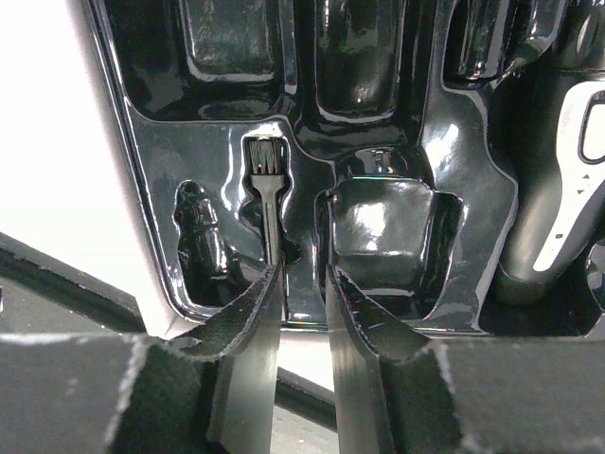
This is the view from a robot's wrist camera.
Query: Tell me the distance from the viewpoint to the clipper @ (558, 190).
[A] 128 mm
[B] 221 mm
[C] 382 mm
Result: [A] 128 mm
Query: What's the additional depth of the spot at pixel (56, 177) compared with the spot at pixel (255, 424)?
[A] 86 mm
[B] 144 mm
Result: [B] 144 mm
Query: Verify: the spot at pixel (578, 219) has smaller depth from the camera than the spot at pixel (19, 199).
[A] Yes
[B] No
Result: [A] Yes
Query: As seen in the photo, which lies farther from the camera: the spot at pixel (517, 49) or the brush @ (268, 184)?
[A] the spot at pixel (517, 49)
[B] the brush @ (268, 184)
Result: [B] the brush @ (268, 184)
Query: What distance separates the spot at pixel (178, 298) from the camera?
[A] 108 mm
[B] 175 mm
Result: [B] 175 mm
